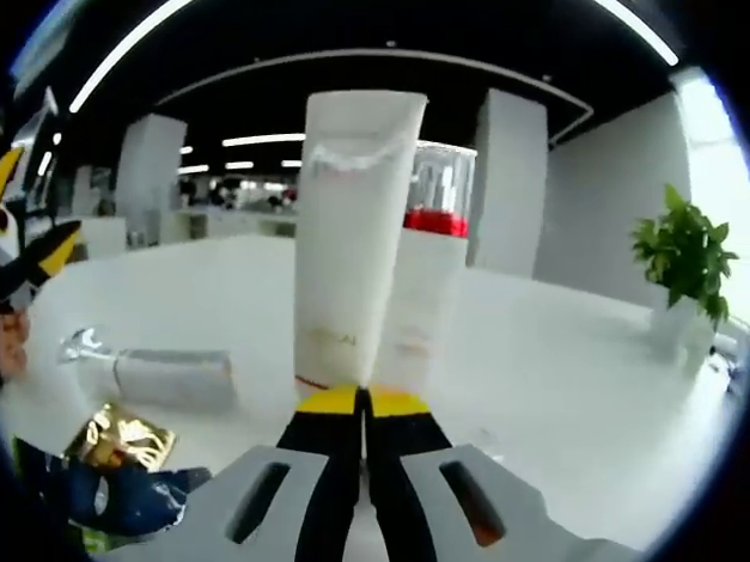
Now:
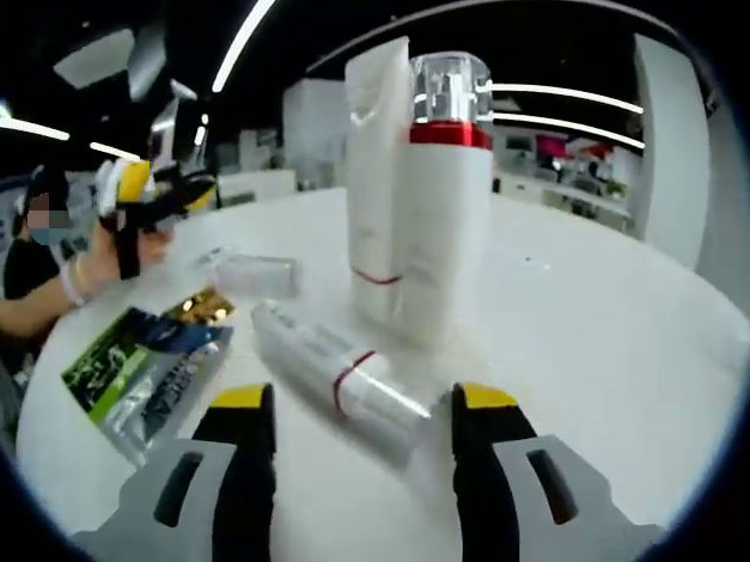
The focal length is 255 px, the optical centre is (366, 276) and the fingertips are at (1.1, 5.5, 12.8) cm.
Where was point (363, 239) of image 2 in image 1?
[337, 337]
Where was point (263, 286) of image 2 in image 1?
[198, 397]
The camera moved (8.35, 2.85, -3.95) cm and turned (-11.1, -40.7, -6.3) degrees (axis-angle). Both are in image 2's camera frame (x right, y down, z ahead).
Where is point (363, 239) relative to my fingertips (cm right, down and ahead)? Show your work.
Same point in image 1: (337, 337)
Lens distortion: small
Without the rotation = (337, 337) rotated by (11.1, 40.7, 6.3) degrees = (532, 298)
Disparity in x = 532 − 363 = 169 px
Pixels from centre = 532 − 366 = 166 px
Depth = (focal length × move right − pixels from centre × move ahead) ÷ disparity = (255 × 8.35 − 166 × (-3.95)) ÷ 169 = (2129.25 − (-655.7)) ÷ 169 = 2784.95 ÷ 169 = 16.5 cm
Right of the camera = (x − centre x) × depth ÷ focal length = (363 − 366) × 16.5 ÷ 255 = -0.2 cm
Down from the camera = (y − centre y) × depth ÷ focal length = (239 − 276) × 16.5 ÷ 255 = -2.4 cm
Offset = (right, down, depth) − fingertips = (-0.2, -2.4, 16.5) − (1.1, 5.5, 12.8) = (-1.3, -7.9, 3.7) cm
Between the fingers? no
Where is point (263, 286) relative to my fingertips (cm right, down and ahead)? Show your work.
Same point in image 1: (198, 397)
Lens distortion: too large to triangulate
Estimated depth ≈ 21.2 cm
Right of the camera ≈ -9.0 cm
Down from the camera ≈ 0.9 cm
Offset = (right, down, depth) − fingertips = (-9.0, 0.9, 21.2) − (1.1, 5.5, 12.8) = (-10.1, -4.6, 8.4) cm
Between the fingers? no
